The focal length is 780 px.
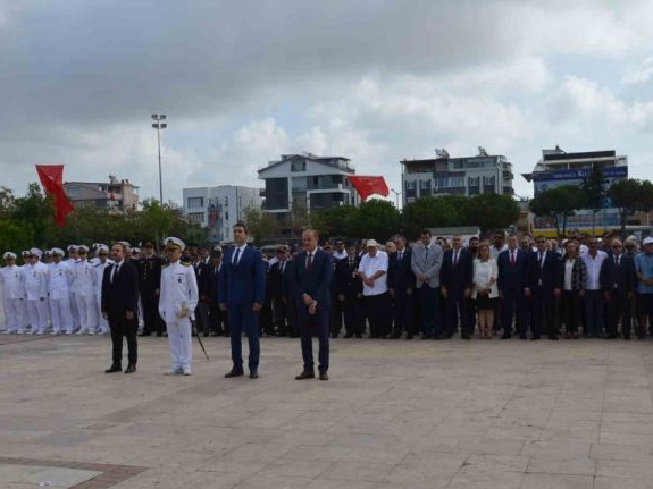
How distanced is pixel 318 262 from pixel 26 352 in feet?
23.0

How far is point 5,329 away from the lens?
61.0ft

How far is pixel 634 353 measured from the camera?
12.0m

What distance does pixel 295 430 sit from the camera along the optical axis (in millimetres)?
7362

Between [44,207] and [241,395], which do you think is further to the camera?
[44,207]

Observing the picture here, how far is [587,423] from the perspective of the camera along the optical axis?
7.33m

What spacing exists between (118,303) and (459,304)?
21.1 ft

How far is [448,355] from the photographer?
1229 cm

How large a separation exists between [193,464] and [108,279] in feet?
19.0

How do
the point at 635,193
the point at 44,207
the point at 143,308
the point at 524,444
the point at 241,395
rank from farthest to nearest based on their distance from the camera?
the point at 635,193 → the point at 44,207 → the point at 143,308 → the point at 241,395 → the point at 524,444

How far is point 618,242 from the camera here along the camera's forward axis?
1412cm

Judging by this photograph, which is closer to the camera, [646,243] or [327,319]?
[327,319]

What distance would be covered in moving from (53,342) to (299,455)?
10983mm

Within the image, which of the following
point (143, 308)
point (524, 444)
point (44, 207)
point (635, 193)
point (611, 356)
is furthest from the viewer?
point (635, 193)

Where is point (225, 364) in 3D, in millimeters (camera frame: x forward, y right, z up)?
(11937, -1536, -1830)

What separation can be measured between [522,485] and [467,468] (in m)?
0.56

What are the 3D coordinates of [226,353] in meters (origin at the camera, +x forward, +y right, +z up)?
(13.37, -1.70, -1.86)

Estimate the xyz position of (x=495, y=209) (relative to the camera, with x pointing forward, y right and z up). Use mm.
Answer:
(71919, 15548, 3234)

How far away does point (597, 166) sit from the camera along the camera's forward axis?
76752 millimetres

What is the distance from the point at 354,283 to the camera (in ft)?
51.0

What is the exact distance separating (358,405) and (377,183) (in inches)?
1141

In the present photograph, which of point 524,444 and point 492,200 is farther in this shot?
point 492,200

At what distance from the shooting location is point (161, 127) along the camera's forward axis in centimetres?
5160
